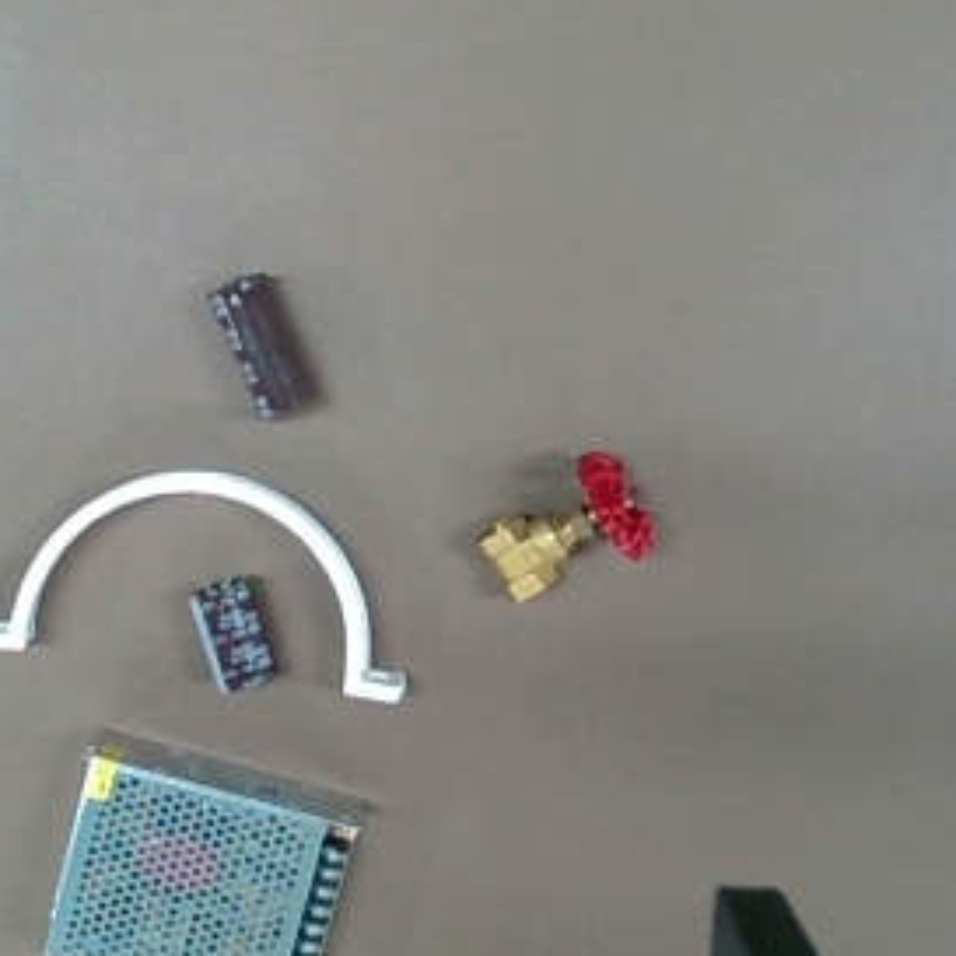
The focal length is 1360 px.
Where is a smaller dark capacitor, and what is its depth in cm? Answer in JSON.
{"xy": [236, 632], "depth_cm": 61.6}
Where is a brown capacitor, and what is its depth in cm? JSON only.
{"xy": [264, 344], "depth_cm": 60.7}
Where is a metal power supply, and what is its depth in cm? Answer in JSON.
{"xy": [201, 873], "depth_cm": 61.8}
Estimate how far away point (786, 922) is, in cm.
14.1
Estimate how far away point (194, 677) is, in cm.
64.3
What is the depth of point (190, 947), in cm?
62.3
